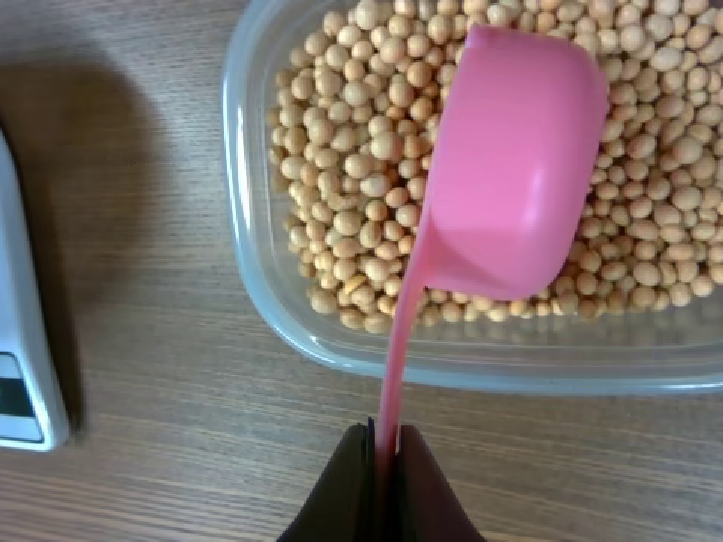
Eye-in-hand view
Of the spot at pixel [89, 443] and the spot at pixel [532, 127], which sits deeper in the scene?
spot at pixel [89, 443]
What is the direct line distance between the spot at pixel [317, 331] and the spot at pixel [210, 107]? Give it in inches. Number only.
5.2
What distance is there between the spot at pixel [231, 456] and the spot at pixel [24, 134]? Give it in inches. Number only.
7.7
please estimate depth for the spot at pixel [231, 456]
Give it in inches. Number only.
9.9
For the spot at pixel [24, 134] and the spot at pixel [594, 437], how much farther from the camera is the first? Give it in inches. Number only.
2.5
closer one? the spot at pixel [317, 331] / the spot at pixel [210, 107]
spot at pixel [317, 331]
If you measured straight from the spot at pixel [89, 443] to the spot at pixel [594, 437] with a ruler, what would you get? Give it in inches. Number only.
10.4
